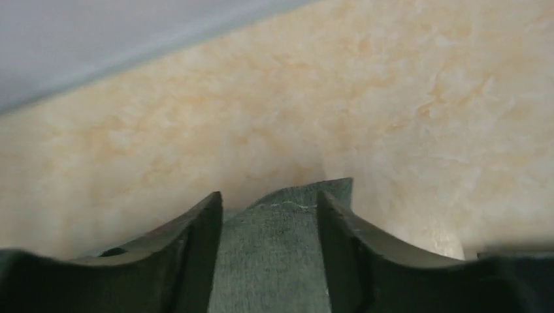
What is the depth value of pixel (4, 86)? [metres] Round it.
0.47 metres.

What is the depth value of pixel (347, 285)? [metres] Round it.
0.09 metres.

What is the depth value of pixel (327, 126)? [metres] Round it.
0.33 metres.

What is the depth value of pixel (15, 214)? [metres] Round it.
0.45 metres.

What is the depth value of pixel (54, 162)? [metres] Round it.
0.45 metres.

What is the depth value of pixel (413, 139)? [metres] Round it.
0.30 metres.

